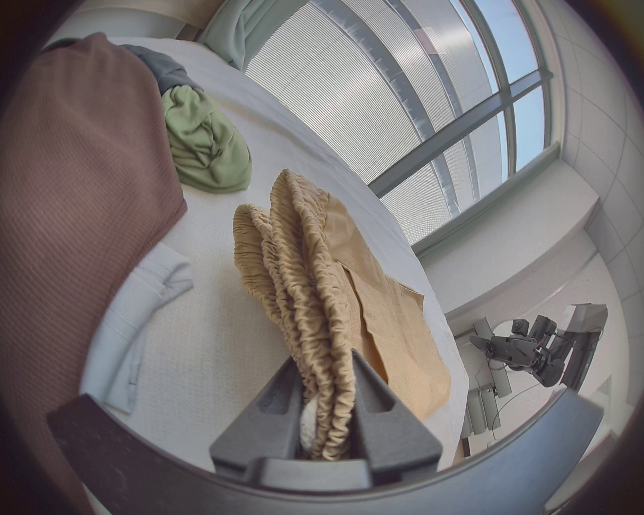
Tell me: point column 252, row 349 or point column 291, row 140, which is nearer the camera?
A) point column 252, row 349
B) point column 291, row 140
A
State how much farther from the camera point column 474, row 233 is than point column 223, row 118.
A) 295.2 cm
B) 144.8 cm
C) 71.1 cm
B
What depth does the camera see point column 380, row 126 at?
A) 101.2 cm
B) 61.1 cm
A
